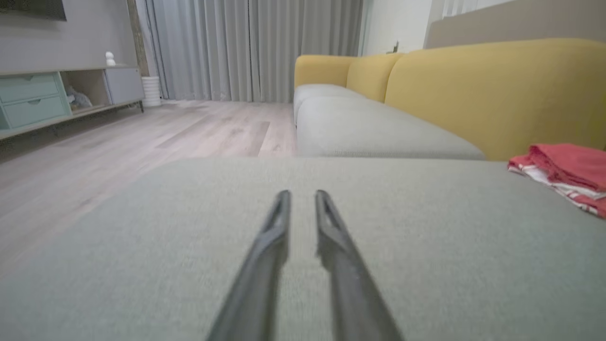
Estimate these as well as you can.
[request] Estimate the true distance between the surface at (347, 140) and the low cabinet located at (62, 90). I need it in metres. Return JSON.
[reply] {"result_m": 2.086}
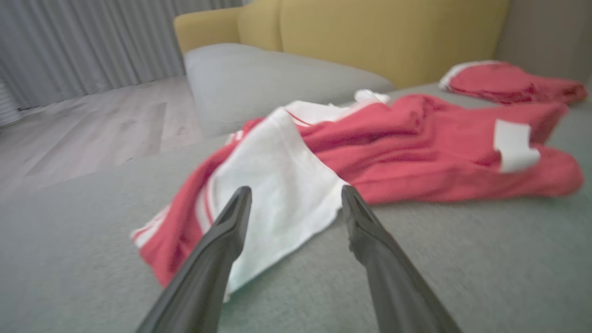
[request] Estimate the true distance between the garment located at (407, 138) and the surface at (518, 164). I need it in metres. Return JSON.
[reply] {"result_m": 0.082}
